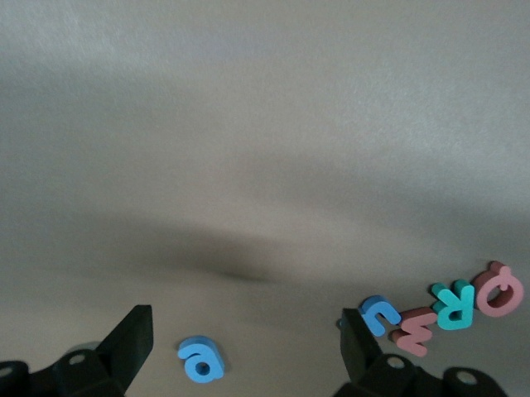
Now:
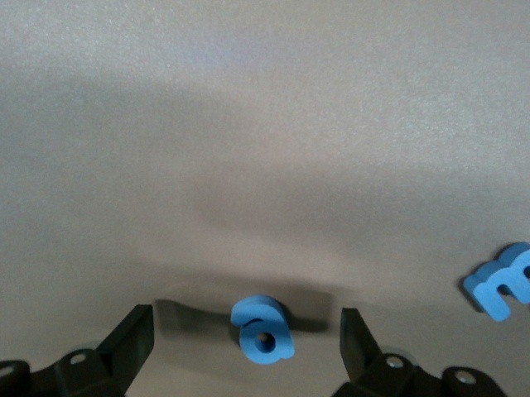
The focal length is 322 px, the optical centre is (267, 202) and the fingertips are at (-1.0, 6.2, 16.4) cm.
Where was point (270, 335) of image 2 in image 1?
[206, 364]
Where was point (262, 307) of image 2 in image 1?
[201, 345]
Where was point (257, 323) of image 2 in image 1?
[198, 356]
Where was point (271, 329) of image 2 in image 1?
[207, 360]
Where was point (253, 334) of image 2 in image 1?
[194, 364]
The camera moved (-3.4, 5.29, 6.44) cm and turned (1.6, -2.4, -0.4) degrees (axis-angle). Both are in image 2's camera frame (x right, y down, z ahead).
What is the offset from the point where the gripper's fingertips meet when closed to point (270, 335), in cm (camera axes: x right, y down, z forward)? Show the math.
In image 1: (206, 364)
Lens distortion: small
Without the rotation = (206, 364) rotated by (-1.6, 2.4, 0.4) degrees = (218, 374)
Disparity in x = 218 - 270 = -52 px
Pixels from centre = 218 - 267 = -49 px
Depth = (focal length × move right - pixels from centre × move ahead) / disparity = (322 × (-3.4) - (-49) × 6.44) / (-52) = (-1094.8 - (-315.56)) / (-52) = -779.24 / (-52) = 15.0 cm
Right of the camera = (x - centre x) × depth / focal length = (270 - 267) × 15.0 / 322 = 0.1 cm
Down from the camera = (y - centre y) × depth / focal length = (335 - 202) × 15.0 / 322 = 6.2 cm
Offset = (right, down, depth) - fingertips = (0.1, 6.2, 15.0) - (-1.0, 6.2, 16.4) = (1.1, 0.0, -1.4) cm
Between the fingers? yes
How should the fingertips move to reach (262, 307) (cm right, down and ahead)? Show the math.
In image 1: (201, 345)
Lens distortion: small
Without the rotation = (201, 345) rotated by (-1.6, 2.4, 0.4) degrees = (213, 354)
Disparity in x = 213 - 262 = -49 px
Pixels from centre = 213 - 267 = -54 px
Depth = (focal length × move right - pixels from centre × move ahead) / disparity = (322 × (-3.4) - (-54) × 6.44) / (-49) = (-1094.8 - (-347.76)) / (-49) = -747.04 / (-49) = 15.2 cm
Right of the camera = (x - centre x) × depth / focal length = (262 - 267) × 15.2 / 322 = -0.2 cm
Down from the camera = (y - centre y) × depth / focal length = (307 - 202) × 15.2 / 322 = 5.0 cm
Offset = (right, down, depth) - fingertips = (-0.2, 5.0, 15.2) - (-1.0, 6.2, 16.4) = (0.8, -1.2, -1.2) cm
Between the fingers? maybe
